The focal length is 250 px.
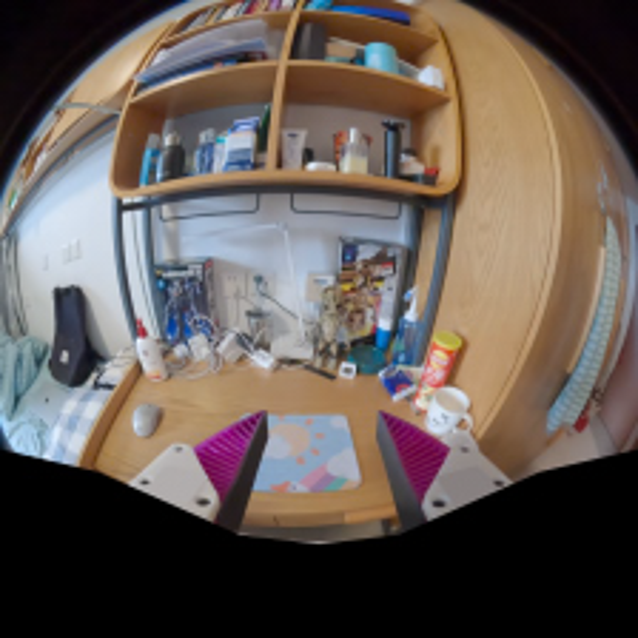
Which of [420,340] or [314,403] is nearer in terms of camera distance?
[314,403]

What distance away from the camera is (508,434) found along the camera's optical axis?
0.437m

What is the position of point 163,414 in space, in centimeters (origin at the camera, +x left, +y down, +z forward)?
(40.6, 25.1, 51.9)

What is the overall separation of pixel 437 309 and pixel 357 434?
15.81 inches

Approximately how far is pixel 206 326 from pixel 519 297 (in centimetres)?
85.9

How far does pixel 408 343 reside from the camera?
0.737m

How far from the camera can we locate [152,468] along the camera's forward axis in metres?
0.068

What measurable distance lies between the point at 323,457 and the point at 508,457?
2.038 feet

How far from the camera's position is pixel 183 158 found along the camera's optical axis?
1.474ft

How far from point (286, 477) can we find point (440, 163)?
0.793 metres

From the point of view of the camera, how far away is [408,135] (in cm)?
58.9

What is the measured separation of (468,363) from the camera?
0.507 metres

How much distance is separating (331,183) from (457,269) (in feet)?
1.206

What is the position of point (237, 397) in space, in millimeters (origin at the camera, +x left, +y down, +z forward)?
(218, 211, 617)

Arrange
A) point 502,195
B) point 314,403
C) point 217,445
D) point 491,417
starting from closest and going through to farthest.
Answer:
point 217,445 → point 502,195 → point 491,417 → point 314,403

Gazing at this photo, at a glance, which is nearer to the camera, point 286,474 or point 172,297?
point 286,474

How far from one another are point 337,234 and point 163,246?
594mm

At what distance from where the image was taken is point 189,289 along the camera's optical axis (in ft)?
2.317

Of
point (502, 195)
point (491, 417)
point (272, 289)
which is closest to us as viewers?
point (502, 195)

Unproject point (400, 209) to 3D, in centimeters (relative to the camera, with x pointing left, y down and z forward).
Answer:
(-25.9, -35.0, 71.9)

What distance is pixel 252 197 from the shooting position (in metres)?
0.677

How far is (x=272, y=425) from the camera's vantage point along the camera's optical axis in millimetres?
540

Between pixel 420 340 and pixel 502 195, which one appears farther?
pixel 420 340
